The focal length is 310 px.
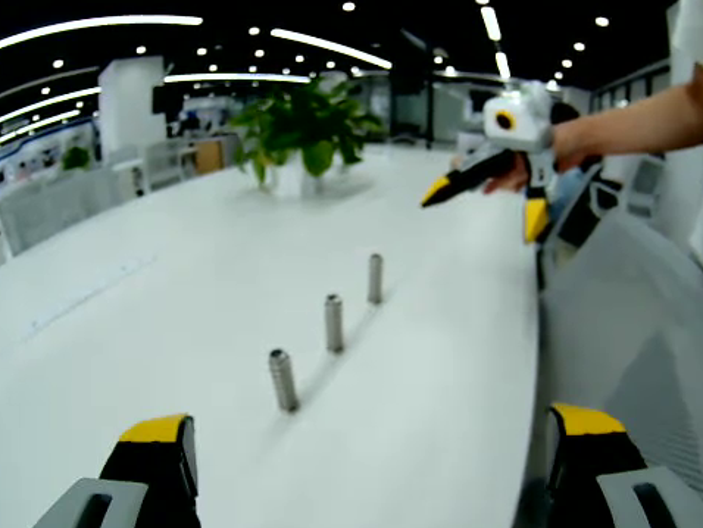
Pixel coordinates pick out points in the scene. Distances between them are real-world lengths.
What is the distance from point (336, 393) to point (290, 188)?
626 millimetres

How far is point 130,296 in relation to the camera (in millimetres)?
359

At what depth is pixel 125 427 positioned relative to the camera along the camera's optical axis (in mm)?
183

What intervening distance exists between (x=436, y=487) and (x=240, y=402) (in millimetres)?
163

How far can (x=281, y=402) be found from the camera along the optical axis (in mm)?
214

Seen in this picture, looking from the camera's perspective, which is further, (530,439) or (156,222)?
(156,222)

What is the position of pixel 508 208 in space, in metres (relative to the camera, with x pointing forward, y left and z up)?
(0.705, -0.391, 0.143)

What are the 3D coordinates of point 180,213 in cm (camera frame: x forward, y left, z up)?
(68.7, 42.7, 12.6)

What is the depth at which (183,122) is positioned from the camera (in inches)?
183.00

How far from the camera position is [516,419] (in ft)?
0.65

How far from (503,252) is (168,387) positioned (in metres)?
0.50

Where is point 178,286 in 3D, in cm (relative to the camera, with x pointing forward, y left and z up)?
(38.5, 24.0, -2.9)

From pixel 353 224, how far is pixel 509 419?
448mm

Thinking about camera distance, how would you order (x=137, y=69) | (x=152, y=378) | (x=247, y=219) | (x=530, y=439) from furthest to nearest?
(x=137, y=69), (x=247, y=219), (x=152, y=378), (x=530, y=439)

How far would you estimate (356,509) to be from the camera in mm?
148

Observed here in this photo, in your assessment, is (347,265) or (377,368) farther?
(347,265)

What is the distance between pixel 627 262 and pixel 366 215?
486mm

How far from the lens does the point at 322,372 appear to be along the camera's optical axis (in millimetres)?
258

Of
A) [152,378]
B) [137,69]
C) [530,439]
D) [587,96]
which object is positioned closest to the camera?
[530,439]

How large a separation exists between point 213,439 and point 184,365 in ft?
0.31

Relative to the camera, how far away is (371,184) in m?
0.88

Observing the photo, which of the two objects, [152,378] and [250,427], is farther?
[152,378]

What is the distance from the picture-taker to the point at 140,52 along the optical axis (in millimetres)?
3441
